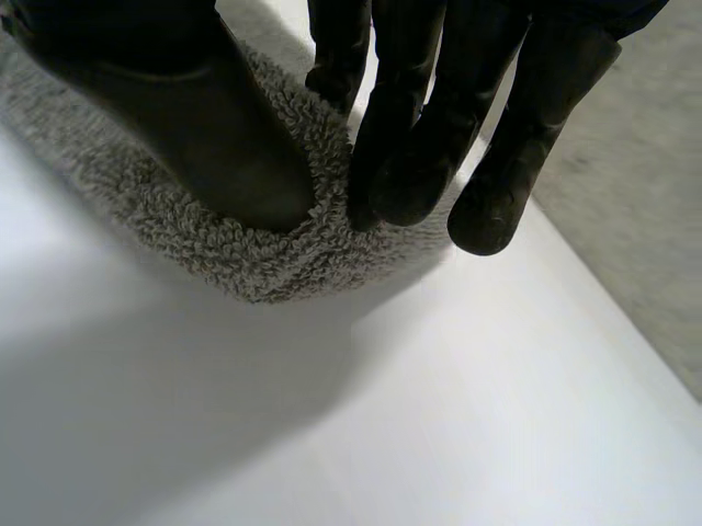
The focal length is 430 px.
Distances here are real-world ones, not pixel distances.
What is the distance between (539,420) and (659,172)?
424mm

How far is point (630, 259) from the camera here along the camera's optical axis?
21.38 inches

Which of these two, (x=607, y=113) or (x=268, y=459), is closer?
(x=268, y=459)

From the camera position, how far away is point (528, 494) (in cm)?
20.4

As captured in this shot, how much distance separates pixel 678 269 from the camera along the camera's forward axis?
0.515 meters

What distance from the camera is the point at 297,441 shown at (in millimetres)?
147

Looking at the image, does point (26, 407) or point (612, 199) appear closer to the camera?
point (26, 407)

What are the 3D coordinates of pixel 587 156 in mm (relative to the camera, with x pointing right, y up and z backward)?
(311, 134, -556)

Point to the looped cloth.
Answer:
(242, 242)

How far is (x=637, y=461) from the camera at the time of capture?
30.8 centimetres

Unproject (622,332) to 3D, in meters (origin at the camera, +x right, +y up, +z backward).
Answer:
(0.321, -0.085, -0.499)

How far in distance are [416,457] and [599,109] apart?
0.541 meters

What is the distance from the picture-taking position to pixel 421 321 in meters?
0.230

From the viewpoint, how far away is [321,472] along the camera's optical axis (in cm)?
14.6

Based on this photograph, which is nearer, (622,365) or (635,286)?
(622,365)

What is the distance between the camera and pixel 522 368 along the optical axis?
0.267 metres

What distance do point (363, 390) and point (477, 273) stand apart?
0.176 metres

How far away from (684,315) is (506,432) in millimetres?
442
